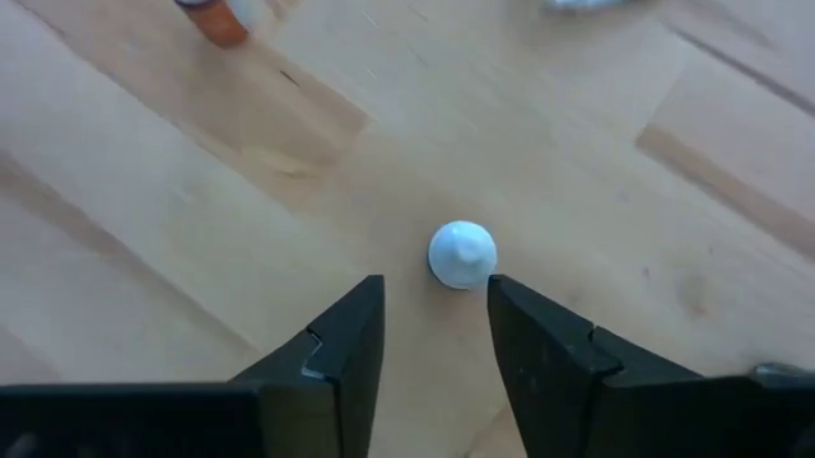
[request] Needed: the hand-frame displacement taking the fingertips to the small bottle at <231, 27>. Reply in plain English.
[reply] The move is 7.1 centimetres to the left, 7.1 centimetres up and 6.3 centimetres forward.
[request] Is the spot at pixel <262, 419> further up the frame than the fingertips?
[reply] No.
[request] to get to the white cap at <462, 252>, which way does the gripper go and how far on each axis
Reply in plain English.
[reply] It needs 0.7 centimetres to the right, 0.4 centimetres up and 2.0 centimetres forward.
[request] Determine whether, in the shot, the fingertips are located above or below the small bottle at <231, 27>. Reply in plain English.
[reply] The fingertips appear below the small bottle at <231, 27> in the shot.
